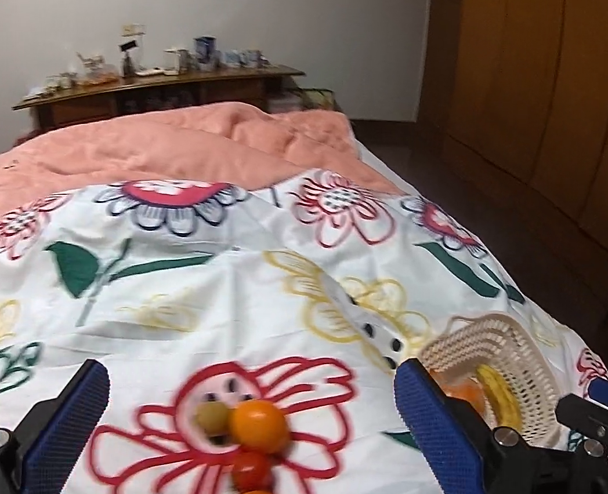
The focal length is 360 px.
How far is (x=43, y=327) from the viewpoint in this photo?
33.2 cm

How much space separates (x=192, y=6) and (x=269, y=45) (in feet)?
2.301

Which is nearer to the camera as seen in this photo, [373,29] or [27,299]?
[27,299]

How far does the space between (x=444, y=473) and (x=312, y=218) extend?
0.521 metres

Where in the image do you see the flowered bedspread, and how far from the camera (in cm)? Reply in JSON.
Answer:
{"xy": [195, 301], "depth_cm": 32.3}

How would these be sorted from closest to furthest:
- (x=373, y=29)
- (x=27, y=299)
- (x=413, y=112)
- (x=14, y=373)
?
(x=14, y=373), (x=27, y=299), (x=373, y=29), (x=413, y=112)

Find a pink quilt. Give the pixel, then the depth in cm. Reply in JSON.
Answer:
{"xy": [148, 145], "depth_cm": 82.7}

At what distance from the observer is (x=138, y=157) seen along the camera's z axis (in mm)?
813

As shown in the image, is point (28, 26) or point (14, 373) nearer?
point (14, 373)

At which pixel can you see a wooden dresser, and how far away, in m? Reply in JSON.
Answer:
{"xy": [160, 87], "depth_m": 2.128}

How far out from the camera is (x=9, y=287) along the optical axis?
1.284 ft

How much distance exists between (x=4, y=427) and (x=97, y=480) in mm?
83

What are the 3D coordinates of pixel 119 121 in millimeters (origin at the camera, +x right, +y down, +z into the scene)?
(-599, -430, 1021)

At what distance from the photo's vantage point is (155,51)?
226.0 centimetres

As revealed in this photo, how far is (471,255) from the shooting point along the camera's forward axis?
59.6cm

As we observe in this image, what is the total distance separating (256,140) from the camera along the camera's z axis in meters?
1.017

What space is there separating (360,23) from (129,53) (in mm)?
1956

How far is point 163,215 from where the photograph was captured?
0.465 m

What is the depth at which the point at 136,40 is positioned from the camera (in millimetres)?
2153

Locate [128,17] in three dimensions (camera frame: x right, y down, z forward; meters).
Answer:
(-1.224, -1.759, 2.024)
